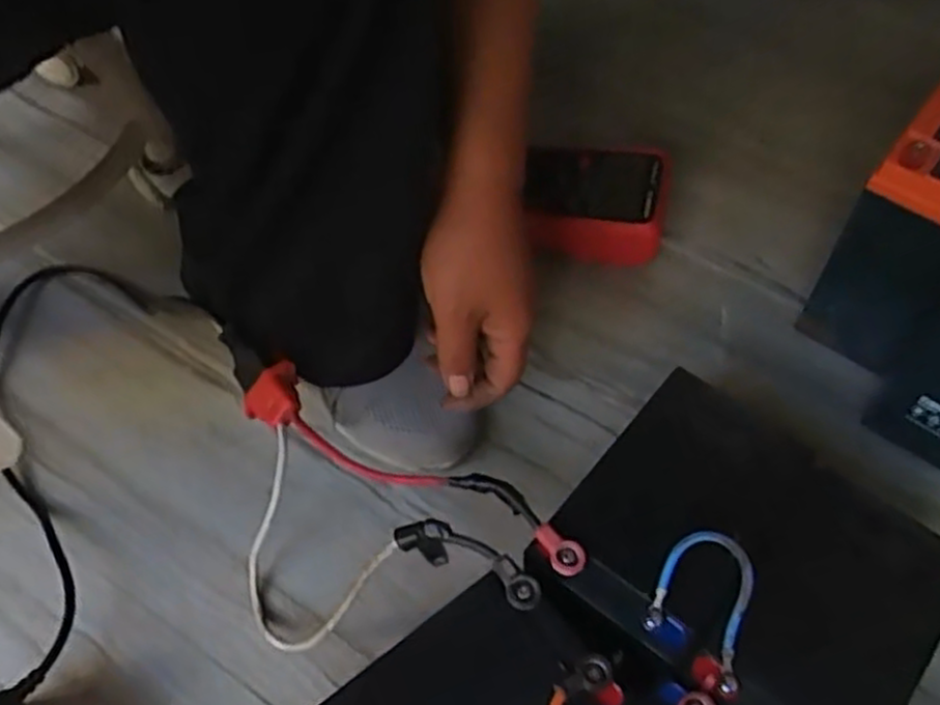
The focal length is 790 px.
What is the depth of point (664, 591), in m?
0.372
